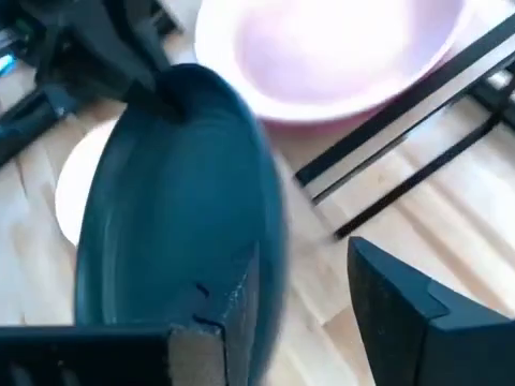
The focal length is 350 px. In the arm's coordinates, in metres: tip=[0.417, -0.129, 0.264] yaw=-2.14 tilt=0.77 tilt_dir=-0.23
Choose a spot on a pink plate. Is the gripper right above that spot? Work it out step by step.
Pink plate: at (319, 58)
Going straight down, the gripper lands at: (364, 302)
Offset right in the image ≈ -0.010 m
Offset up in the image ≈ 0.175 m
Image right, in the arm's axes = (cos(yaw), sin(yaw)) = (cos(-2.14), sin(-2.14)) = (-0.539, -0.842)
Image up, in the arm's axes = (-sin(yaw), cos(yaw)) = (0.842, -0.539)
Move = offset right * image right + offset up * image up = -0.010 * (-0.539, -0.842) + 0.175 * (0.842, -0.539) = (0.153, -0.086) m
Goal = tip + move = (0.417, -0.129) + (0.153, -0.086) = (0.570, -0.215) m
Length of the move = sqrt(0.153^2 + (-0.086)^2) = 0.176 m
Lined up (within 0.02 m)? 0.176 >= 0.02, so no
